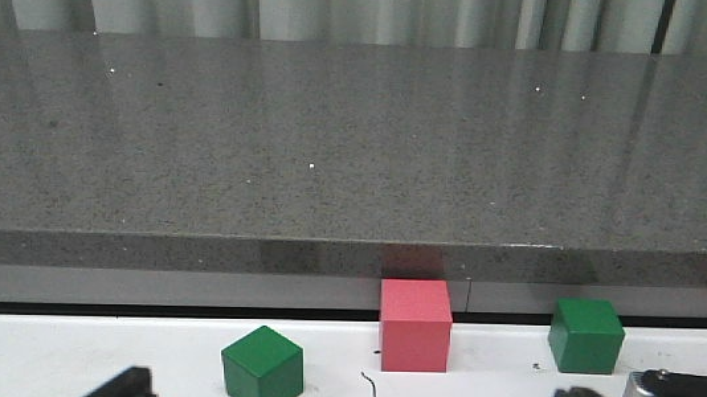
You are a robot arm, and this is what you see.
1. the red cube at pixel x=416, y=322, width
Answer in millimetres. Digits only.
59
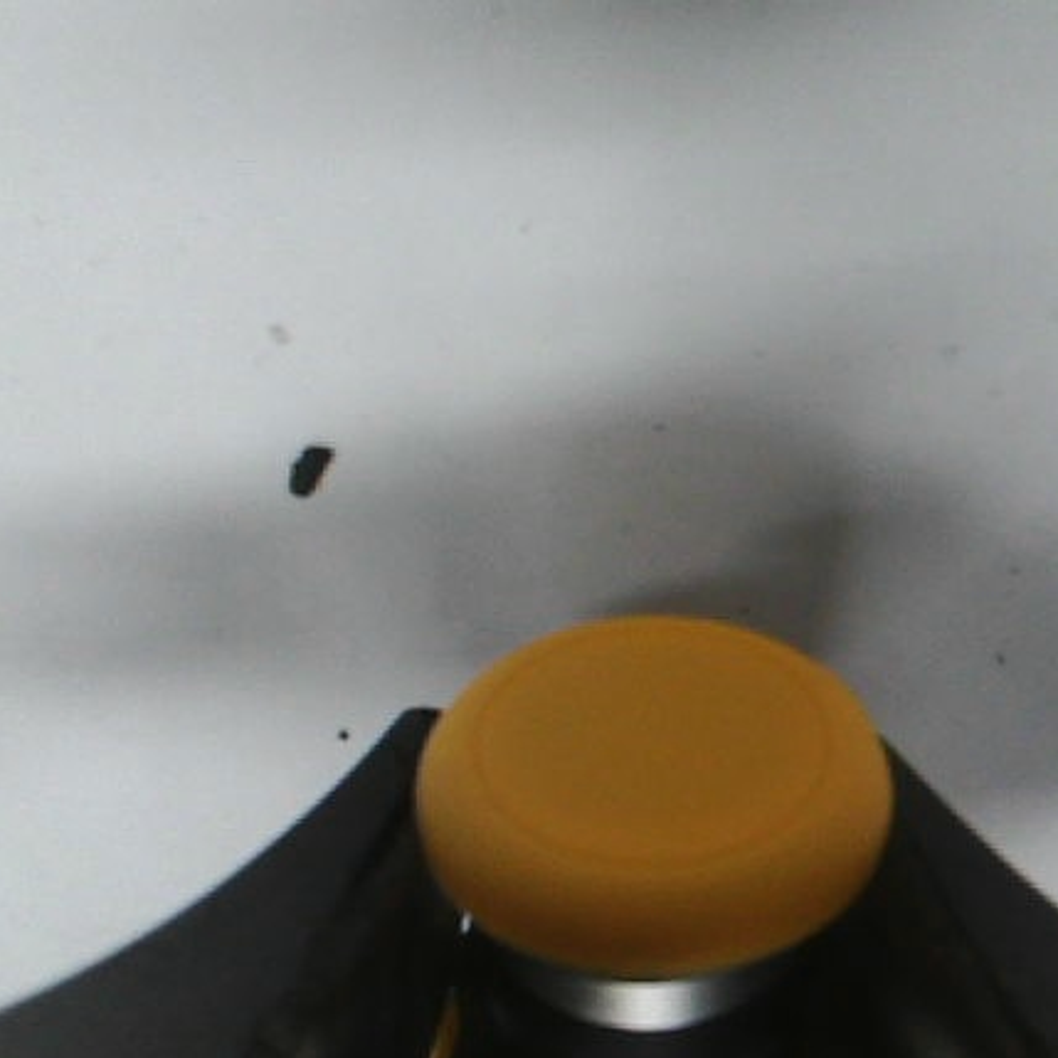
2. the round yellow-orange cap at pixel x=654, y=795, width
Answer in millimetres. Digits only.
38
